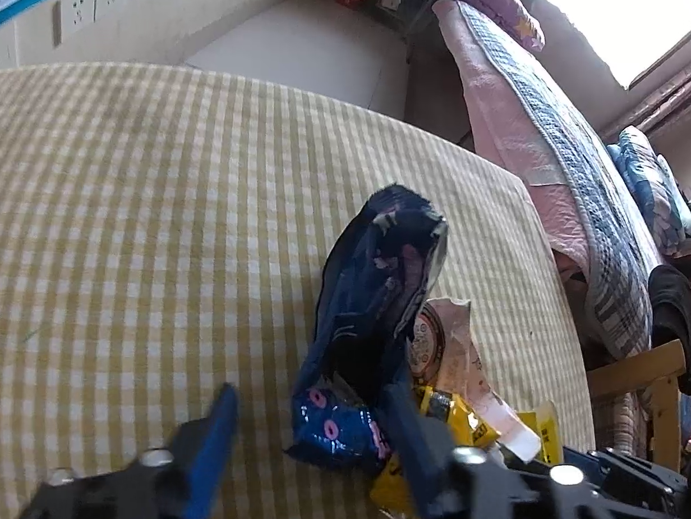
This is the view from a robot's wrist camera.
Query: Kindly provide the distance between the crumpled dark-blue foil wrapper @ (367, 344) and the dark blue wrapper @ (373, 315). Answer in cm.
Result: ~1 centimetre
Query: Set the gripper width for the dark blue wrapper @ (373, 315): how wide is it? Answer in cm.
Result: ~4 centimetres
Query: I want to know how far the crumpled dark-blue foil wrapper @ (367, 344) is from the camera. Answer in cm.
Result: ~13 centimetres
